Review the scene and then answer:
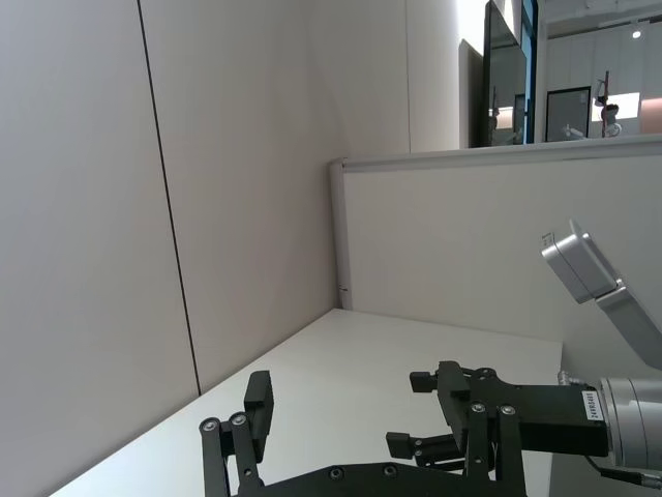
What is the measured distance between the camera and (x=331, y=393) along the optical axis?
0.636 m

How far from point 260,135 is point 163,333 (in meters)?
0.370

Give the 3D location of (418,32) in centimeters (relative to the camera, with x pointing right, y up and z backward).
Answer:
(26.9, 66.0, -127.5)

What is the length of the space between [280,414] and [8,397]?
326 mm

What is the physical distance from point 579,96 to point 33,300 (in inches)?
164.96

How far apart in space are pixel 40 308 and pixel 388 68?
39.16 inches

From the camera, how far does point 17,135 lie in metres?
0.419

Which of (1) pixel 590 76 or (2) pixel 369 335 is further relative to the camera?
(1) pixel 590 76

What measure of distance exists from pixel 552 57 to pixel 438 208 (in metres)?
3.588

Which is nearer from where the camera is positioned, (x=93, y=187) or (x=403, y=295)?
(x=93, y=187)

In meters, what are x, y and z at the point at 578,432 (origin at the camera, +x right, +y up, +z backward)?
(0.161, -0.124, -0.265)

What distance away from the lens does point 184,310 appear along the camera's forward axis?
24.51 inches

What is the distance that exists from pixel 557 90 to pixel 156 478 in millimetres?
4165

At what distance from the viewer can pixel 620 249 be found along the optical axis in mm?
670

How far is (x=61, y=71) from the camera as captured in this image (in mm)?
449

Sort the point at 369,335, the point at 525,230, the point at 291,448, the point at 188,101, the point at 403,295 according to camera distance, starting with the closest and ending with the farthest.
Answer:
the point at 291,448, the point at 188,101, the point at 525,230, the point at 369,335, the point at 403,295

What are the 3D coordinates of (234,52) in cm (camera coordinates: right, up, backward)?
(-16.0, 30.9, -65.8)

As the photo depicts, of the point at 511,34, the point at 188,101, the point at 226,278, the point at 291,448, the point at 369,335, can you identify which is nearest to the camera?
the point at 291,448

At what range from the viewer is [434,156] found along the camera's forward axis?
79.1 cm

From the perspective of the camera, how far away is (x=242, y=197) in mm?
705

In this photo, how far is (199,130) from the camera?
61.4 centimetres

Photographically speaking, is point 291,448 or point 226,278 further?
point 226,278

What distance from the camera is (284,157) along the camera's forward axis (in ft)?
2.585
